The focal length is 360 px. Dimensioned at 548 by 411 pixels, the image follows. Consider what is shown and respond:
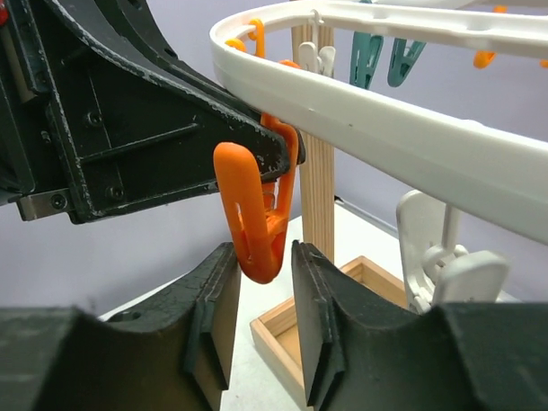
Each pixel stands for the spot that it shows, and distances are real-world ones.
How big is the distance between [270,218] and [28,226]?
0.597 meters

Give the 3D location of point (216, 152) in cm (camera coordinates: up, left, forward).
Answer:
(1.6, 1.7, 10.5)

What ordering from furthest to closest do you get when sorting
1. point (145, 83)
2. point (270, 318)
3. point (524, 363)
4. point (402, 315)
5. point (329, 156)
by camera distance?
point (270, 318)
point (329, 156)
point (145, 83)
point (402, 315)
point (524, 363)

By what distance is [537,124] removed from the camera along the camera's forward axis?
48.2cm

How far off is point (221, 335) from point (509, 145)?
78 mm

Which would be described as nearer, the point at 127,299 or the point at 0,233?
the point at 0,233

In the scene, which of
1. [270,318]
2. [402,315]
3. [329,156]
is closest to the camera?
[402,315]

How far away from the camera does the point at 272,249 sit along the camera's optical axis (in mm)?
124

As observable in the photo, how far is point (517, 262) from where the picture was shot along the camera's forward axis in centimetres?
57.4

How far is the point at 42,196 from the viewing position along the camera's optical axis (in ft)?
0.431

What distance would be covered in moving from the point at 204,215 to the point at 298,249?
62.6 centimetres

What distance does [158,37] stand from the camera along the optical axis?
16.2 cm

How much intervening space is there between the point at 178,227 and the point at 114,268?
0.468ft

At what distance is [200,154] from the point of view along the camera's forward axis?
12.9 cm

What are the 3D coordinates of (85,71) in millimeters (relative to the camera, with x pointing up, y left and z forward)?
(53, 75, 137)

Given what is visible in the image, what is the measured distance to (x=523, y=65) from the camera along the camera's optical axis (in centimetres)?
47.0

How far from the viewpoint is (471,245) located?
63.5cm

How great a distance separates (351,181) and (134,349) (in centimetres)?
82.3

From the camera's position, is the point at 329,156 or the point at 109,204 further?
the point at 329,156

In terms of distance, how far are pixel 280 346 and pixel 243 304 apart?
150 mm

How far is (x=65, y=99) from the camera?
0.131 metres

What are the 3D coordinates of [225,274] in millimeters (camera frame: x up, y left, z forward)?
(-20, 14, 103)

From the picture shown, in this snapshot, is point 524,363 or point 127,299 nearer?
point 524,363
